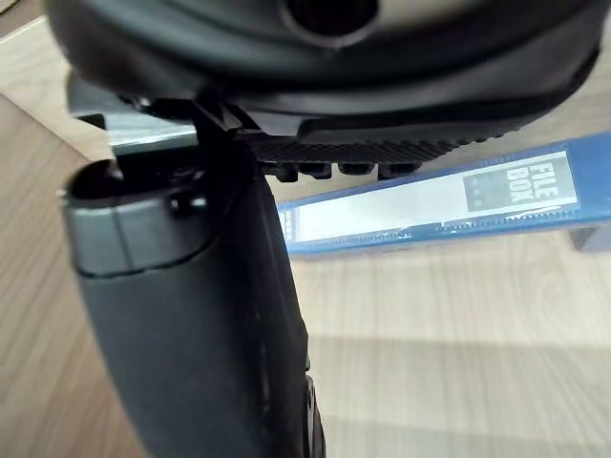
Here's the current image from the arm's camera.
Q: How far into the scene is the pale wooden shelf at (458, 334), counting from the camera? In m, please.
A: 0.268
Q: How far into the scene is point (473, 399), counting from the camera? In m, please.
A: 0.241
Q: How far into the scene is point (502, 342), counting from the camera? In m, please.
A: 0.251
Q: How far into the scene is point (453, 357), counting from the camera? In m, please.
A: 0.261
